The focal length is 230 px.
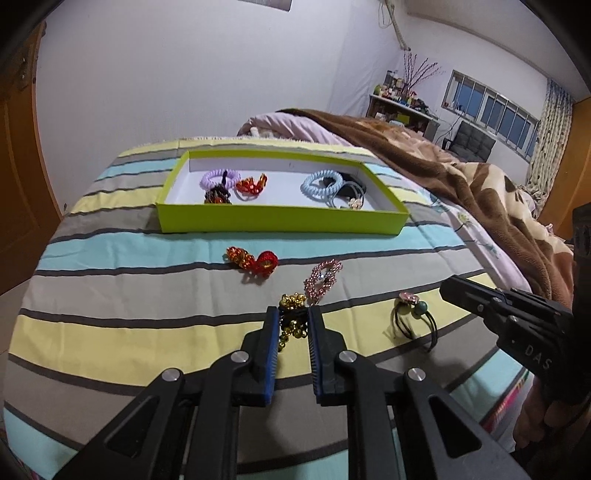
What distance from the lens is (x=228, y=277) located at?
0.18 metres

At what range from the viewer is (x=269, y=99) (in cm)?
129.7

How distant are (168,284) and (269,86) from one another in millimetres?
1558

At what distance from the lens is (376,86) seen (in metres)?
1.85

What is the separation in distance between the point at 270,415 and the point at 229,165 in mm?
313

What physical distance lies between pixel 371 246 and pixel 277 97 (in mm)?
1545

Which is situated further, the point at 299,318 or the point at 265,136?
the point at 265,136

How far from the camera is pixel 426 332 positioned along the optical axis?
168 millimetres

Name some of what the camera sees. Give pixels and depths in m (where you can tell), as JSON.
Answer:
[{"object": "red beaded tie", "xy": [253, 260]}, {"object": "lilac coil tie", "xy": [219, 178]}, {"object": "pink rhinestone clip", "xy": [322, 277], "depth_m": 0.196}, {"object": "pink charm", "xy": [408, 298], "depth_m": 0.185}, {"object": "striped bed", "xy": [111, 295], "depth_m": 0.142}, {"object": "green tray", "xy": [281, 222], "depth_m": 0.220}]

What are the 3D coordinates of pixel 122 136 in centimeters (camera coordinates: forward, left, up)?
(82.9, 89.5, 61.9)

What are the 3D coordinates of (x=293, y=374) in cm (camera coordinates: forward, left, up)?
(13.2, -0.1, -7.8)

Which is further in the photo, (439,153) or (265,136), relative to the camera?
(439,153)

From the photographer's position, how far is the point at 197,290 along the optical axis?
0.545 feet

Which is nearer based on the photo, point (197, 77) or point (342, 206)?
point (342, 206)

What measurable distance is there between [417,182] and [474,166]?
0.39 meters

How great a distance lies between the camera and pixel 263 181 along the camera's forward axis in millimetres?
259

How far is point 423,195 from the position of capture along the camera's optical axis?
49.8 centimetres

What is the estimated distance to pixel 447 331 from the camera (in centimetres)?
17.2
